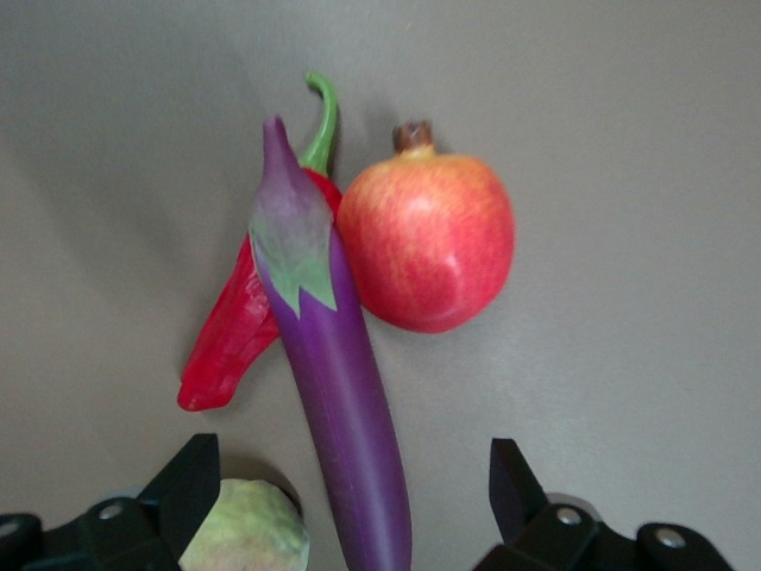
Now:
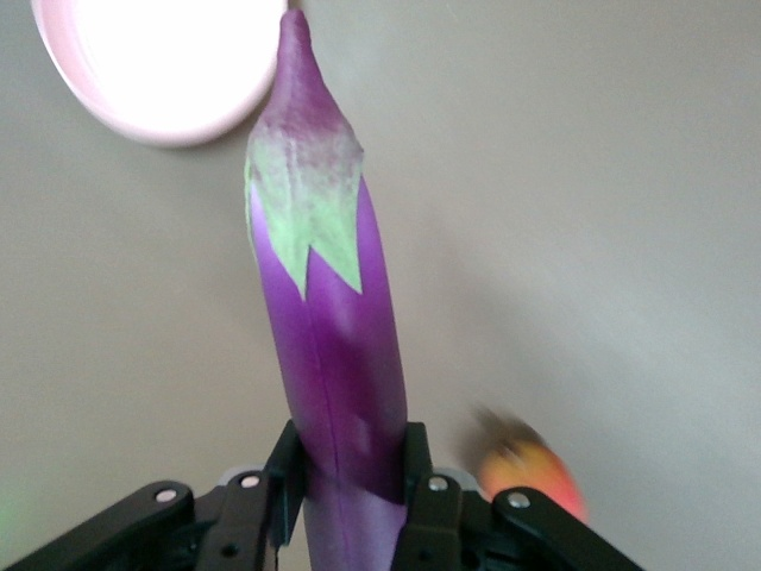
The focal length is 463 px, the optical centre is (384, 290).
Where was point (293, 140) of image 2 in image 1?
moved
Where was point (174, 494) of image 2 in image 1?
on the gripper
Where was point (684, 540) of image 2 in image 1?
[592, 432]
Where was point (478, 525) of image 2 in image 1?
on the gripper
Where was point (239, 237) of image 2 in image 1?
out of view
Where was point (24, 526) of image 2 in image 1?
out of view
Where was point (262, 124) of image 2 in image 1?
moved
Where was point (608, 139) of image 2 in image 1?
out of view
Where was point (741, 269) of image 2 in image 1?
out of view
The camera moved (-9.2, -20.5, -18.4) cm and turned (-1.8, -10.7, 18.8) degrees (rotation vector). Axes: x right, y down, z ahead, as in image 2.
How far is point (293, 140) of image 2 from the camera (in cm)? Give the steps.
In image 1: it moved, so can't triangulate
Estimated depth ≈ 11.1 cm
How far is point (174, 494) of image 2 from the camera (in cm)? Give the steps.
In image 1: it moves with the camera, so can't triangulate
Estimated depth ≈ 10.9 cm
